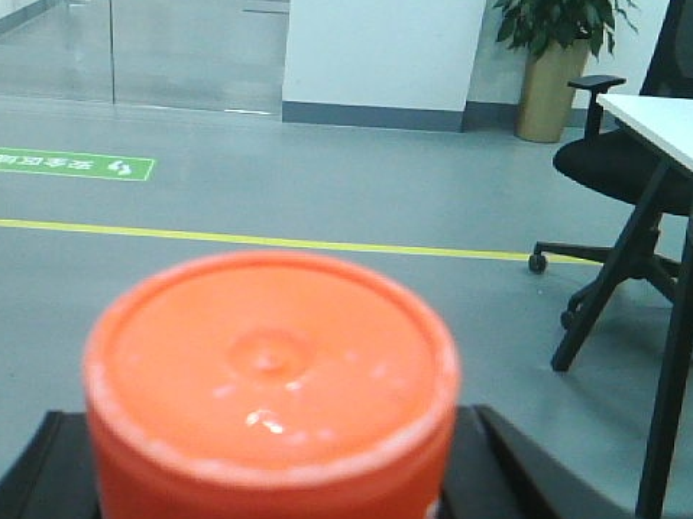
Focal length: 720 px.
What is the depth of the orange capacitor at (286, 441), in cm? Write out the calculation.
True size ≈ 3.9 cm
Endpoints: (91, 441), (450, 441)
Size in the image = 450 - 91 = 359 px
Depth = focal length * true size / size in the image = 720 * 3.9 / 359 = 7.8 cm
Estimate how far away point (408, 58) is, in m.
3.770
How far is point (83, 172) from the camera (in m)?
3.072
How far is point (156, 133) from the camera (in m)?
3.617
